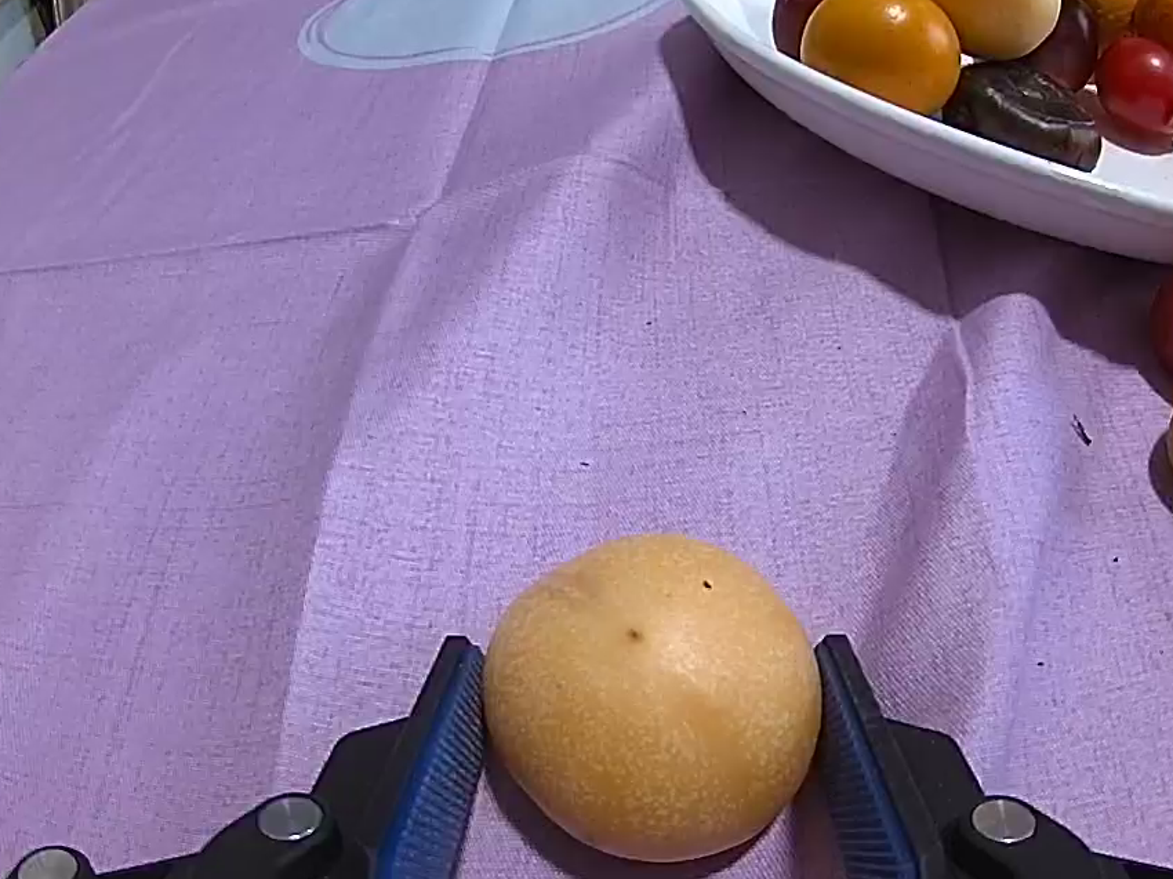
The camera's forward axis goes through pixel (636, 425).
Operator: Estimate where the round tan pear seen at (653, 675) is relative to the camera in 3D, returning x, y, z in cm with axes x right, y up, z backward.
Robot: (0.1, -2.8, -10.0)
